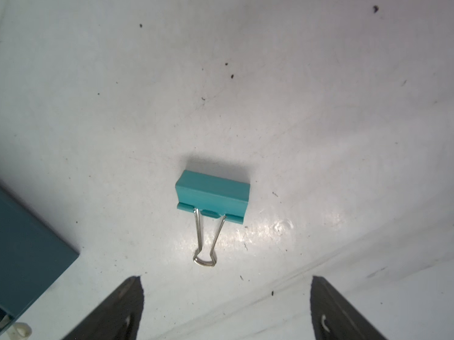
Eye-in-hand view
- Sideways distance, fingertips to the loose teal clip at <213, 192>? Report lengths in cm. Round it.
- Left 1cm.
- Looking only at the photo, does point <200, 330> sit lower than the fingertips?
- Yes.
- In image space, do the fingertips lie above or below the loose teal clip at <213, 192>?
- Below.
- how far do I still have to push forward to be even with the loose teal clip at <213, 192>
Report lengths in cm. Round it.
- About 6cm.
